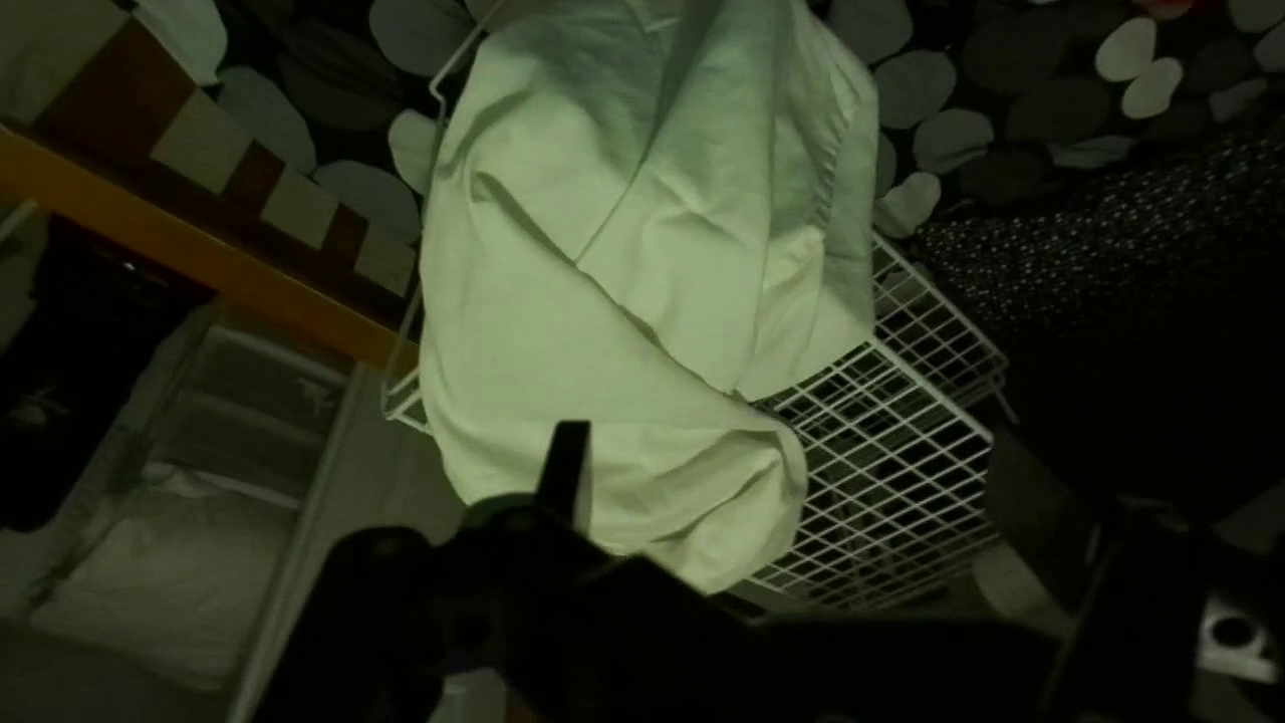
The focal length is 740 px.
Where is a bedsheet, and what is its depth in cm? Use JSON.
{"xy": [623, 271], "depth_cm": 36.1}
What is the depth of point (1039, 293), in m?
0.75
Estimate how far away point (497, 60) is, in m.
0.34
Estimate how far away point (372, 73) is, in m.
0.67
